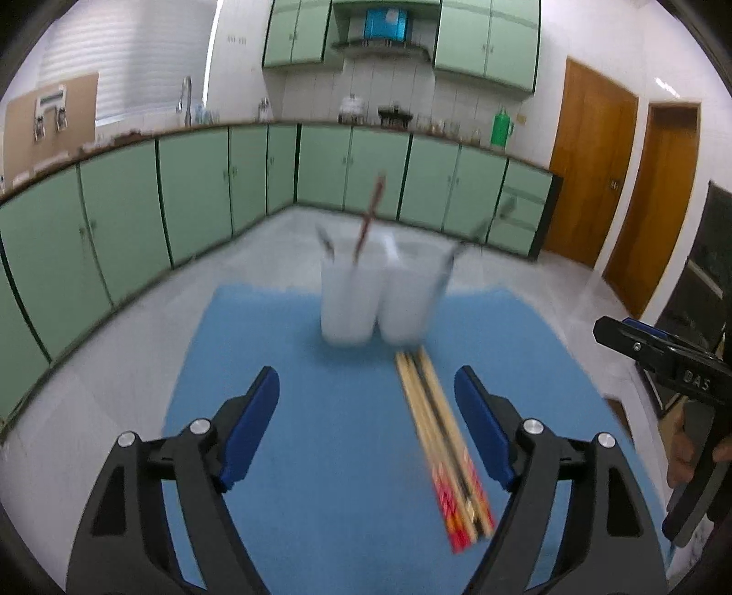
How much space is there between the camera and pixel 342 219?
2197 mm

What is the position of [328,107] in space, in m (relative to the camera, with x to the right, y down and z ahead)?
(-0.375, -1.882, 2.254)

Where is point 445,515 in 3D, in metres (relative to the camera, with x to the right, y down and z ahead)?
(0.067, 0.184, 0.182)

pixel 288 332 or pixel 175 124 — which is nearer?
pixel 288 332

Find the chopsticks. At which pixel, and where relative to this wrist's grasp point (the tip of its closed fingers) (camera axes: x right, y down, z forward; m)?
(439, 440), offset (0.071, 0.101, 0.113)

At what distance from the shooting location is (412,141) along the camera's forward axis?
5.890ft

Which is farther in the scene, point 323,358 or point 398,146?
point 398,146

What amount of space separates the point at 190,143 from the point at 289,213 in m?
1.155

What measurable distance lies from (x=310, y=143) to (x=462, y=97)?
1392 millimetres

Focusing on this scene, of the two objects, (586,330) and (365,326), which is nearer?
(365,326)

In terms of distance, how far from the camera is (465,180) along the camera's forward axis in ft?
6.007

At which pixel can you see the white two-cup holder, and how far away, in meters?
(375, 298), 0.298 meters

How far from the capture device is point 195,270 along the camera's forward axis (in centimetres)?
132.5

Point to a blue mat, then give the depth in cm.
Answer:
(320, 412), 26.2 cm

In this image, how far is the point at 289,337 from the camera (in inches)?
13.51

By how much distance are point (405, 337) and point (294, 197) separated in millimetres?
2292

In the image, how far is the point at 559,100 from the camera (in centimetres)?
156.7

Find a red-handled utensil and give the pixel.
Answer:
(368,220)

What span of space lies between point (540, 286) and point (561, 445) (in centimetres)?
199.8

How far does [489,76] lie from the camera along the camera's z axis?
1.402 metres

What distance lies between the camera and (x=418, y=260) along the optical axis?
28.4cm
